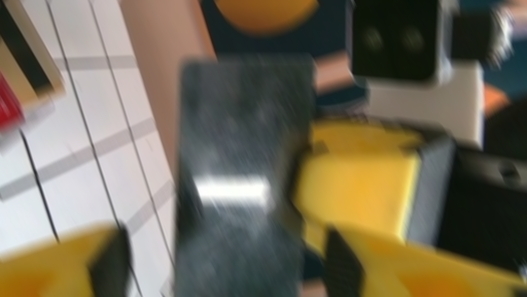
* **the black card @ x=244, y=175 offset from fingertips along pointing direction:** 0.9 inches.
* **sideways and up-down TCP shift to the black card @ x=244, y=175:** Right: 0.2 inches, then up: 0.0 inches.
